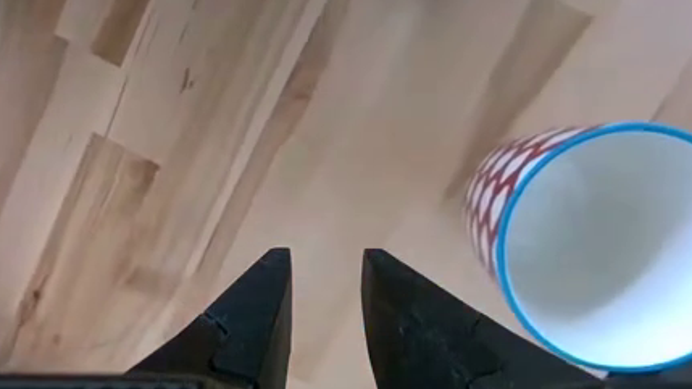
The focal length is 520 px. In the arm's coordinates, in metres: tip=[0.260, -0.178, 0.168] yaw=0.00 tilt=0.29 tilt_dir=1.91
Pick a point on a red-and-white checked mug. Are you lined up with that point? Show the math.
Red-and-white checked mug: at (657, 247)
Spot straight below the gripper: (338, 191)
Offset right in the picture ≈ 0.129 m
Offset up in the picture ≈ -0.015 m
Picture right, in the arm's axes = (cos(yaw), sin(yaw)) = (cos(0.00), sin(0.00)) = (1.000, 0.000)
Picture up, in the arm's axes = (-sin(yaw), cos(yaw)) = (0.000, 1.000)
Move = offset right × picture right + offset up × picture up = 0.129 × (1.000, 0.000) + (-0.015) × (0.000, 1.000) = (0.129, -0.015) m
New position = tip + move = (0.260, -0.178) + (0.129, -0.015) = (0.389, -0.193) m
Length of the move = √(0.129² + (-0.015)²) = 0.130 m
Lined up (within 0.02 m)? 0.130 ≥ 0.02, so no
